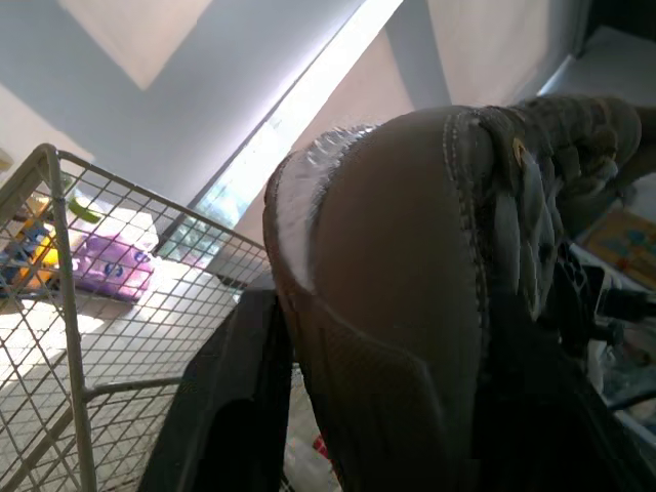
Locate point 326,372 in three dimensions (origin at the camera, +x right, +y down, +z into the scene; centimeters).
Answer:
(0.0, 2.0, 6.2)

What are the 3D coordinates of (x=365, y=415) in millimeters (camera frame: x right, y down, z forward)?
(6, 26, 60)

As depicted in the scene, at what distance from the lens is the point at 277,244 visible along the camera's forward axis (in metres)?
0.070

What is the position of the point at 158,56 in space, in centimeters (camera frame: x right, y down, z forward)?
(-35.7, -39.2, 83.6)

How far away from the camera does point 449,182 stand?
66 millimetres

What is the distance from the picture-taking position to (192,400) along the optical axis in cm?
6.2

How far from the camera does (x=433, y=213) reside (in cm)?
6.3

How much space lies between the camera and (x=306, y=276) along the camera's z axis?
6.5 centimetres

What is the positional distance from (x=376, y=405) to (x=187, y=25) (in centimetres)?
97.3

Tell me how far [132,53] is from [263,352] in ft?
3.023

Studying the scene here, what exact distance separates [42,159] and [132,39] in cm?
77.4

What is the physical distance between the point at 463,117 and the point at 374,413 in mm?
60

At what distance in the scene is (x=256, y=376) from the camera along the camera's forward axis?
61 mm

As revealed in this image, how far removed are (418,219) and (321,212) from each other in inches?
0.68

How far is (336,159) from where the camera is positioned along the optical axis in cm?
8.0

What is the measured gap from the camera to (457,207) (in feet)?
0.211

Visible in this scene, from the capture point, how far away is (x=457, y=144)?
0.240 ft
